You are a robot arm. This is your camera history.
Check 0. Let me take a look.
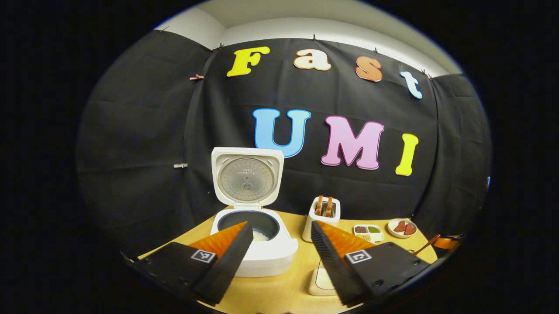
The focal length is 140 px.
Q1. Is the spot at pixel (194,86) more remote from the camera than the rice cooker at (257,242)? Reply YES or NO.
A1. YES

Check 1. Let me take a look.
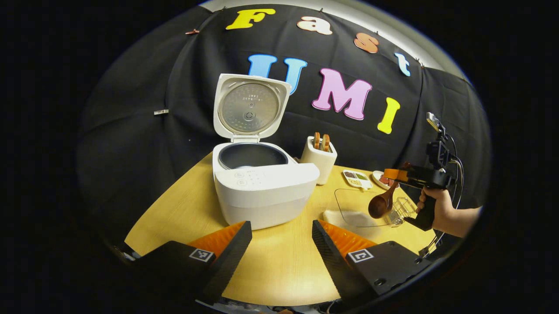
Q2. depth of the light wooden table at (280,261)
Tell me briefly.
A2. Maybe 244 mm.

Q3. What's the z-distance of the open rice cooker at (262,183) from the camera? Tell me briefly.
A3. Looks like 245 mm.

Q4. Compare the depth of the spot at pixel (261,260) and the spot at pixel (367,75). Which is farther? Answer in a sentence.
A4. The spot at pixel (367,75) is the more distant one.

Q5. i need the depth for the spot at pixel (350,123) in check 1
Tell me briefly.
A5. Roughly 767 mm.

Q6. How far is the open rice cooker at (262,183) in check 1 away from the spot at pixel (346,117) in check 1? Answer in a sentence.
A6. That's roughly 753 mm.

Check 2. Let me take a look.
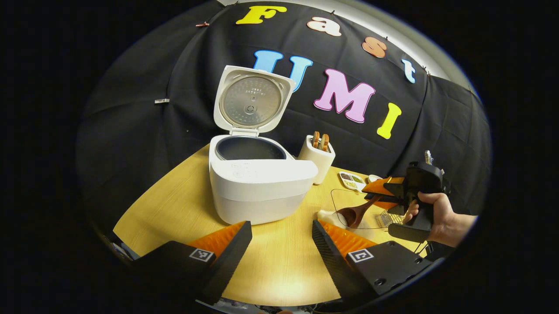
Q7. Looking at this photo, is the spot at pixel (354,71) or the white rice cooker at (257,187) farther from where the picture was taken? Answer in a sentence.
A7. My answer is the spot at pixel (354,71).

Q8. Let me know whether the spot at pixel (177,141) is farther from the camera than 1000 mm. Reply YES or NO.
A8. NO

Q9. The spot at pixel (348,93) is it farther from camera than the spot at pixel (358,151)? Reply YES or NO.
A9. NO

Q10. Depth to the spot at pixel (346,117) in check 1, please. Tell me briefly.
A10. 751 mm.

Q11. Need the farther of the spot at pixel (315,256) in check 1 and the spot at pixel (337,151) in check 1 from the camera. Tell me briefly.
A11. The spot at pixel (337,151) in check 1.

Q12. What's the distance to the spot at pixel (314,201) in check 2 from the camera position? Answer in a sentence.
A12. I'd say 485 mm.

